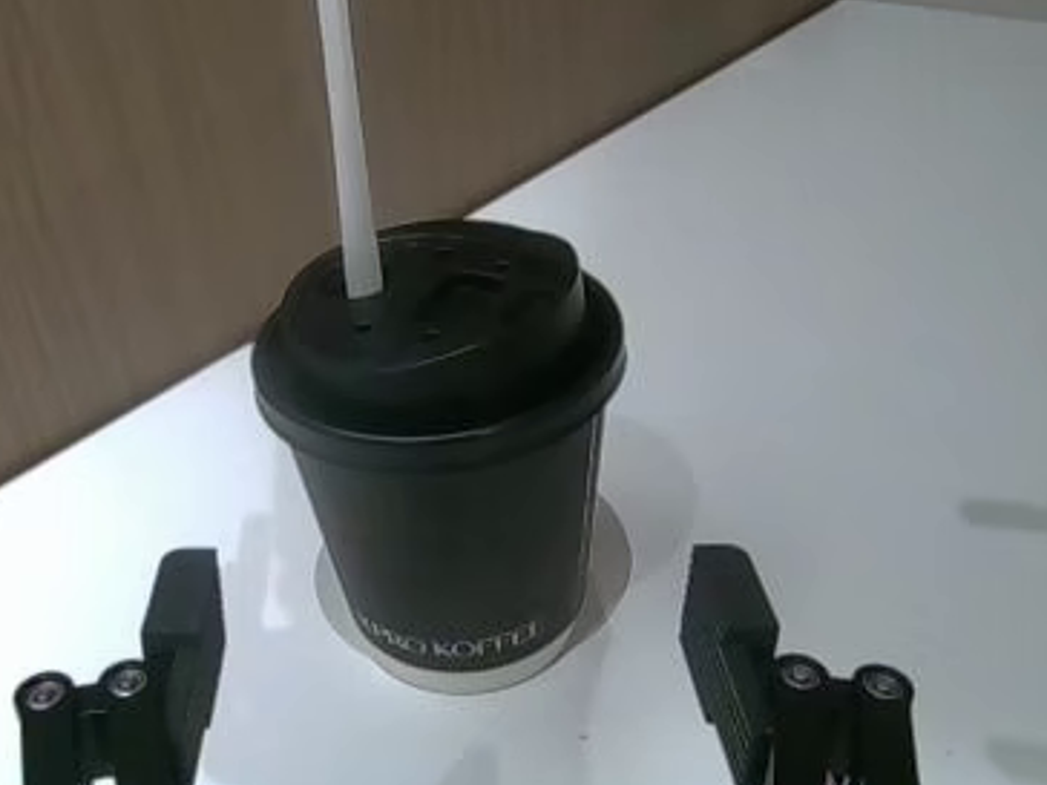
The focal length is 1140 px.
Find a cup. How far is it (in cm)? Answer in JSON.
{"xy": [432, 404], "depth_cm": 23.6}
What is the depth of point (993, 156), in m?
0.548
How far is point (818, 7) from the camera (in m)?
0.773
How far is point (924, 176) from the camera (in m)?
0.540
